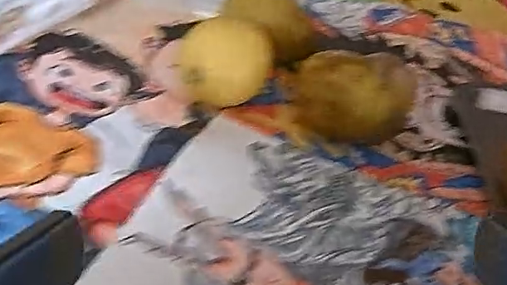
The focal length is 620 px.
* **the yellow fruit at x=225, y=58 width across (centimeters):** 5.6
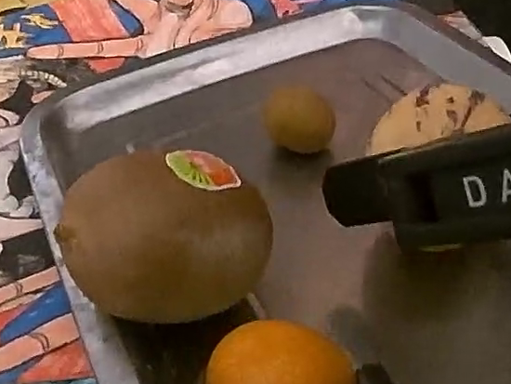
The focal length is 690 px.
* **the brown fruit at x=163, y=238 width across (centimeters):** 6.0
